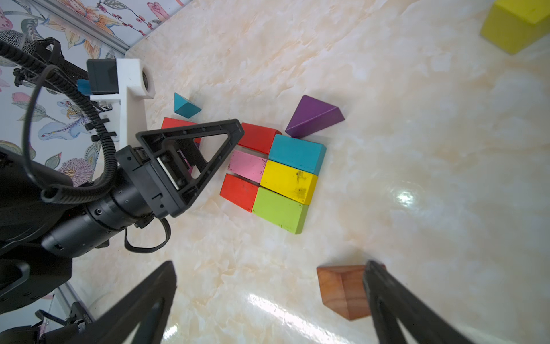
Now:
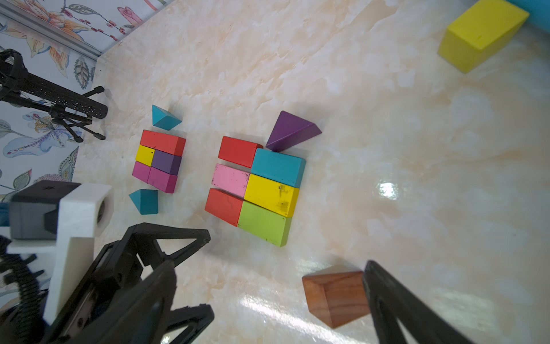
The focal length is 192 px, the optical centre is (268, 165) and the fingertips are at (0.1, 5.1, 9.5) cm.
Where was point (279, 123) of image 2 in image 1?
[300, 108]
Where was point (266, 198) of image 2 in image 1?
[283, 185]
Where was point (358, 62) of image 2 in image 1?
[387, 46]
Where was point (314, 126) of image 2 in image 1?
[337, 110]
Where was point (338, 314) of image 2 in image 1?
[355, 306]
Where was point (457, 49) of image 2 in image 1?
[504, 28]
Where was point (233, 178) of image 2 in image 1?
[249, 164]
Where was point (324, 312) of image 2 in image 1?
[340, 303]
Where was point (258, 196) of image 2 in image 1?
[275, 182]
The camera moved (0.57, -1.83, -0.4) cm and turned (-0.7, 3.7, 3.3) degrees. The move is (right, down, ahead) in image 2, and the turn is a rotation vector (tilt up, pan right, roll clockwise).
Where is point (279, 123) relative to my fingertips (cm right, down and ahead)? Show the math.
In image 1: (300, 108)
Lens distortion: small
Without the rotation = (300, 108) rotated by (0.7, -3.7, -3.3) degrees = (284, 105)
Disparity in y = 105 - 123 = -18 px
Pixels from centre = 105 - 165 = -60 px
Depth = (focal length * move down - pixels from centre * move ahead) / disparity = (192 * (-1.83) - (-60) * (-0.4)) / (-18) = (-351.36 - 24) / (-18) = -375.36 / (-18) = 20.9 cm
Right of the camera ≈ 1.2 cm
Down from the camera ≈ -4.2 cm
From the fingertips = (right, down, depth) - fingertips = (1.2, -4.2, 20.9) - (0.1, 5.1, 9.5) = (1.1, -9.3, 11.4) cm
Is that point where the fingertips would close? no
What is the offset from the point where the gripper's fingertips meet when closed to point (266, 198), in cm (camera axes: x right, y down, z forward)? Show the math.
In image 1: (283, 185)
Lens distortion: small
Without the rotation = (283, 185) rotated by (0.7, -3.7, -3.3) degrees = (272, 182)
Disparity in y = 182 - 198 = -16 px
Pixels from centre = 182 - 165 = 17 px
Depth = (focal length * move down - pixels from centre * move ahead) / disparity = (192 * (-1.83) - 17 * (-0.4)) / (-16) = (-351.36 - (-6.8)) / (-16) = -344.56 / (-16) = 21.5 cm
Right of the camera ≈ -0.2 cm
Down from the camera ≈ 3.5 cm
From the fingertips = (right, down, depth) - fingertips = (-0.2, 3.5, 21.5) - (0.1, 5.1, 9.5) = (-0.3, -1.6, 12.0) cm
Is that point where the fingertips would close? no
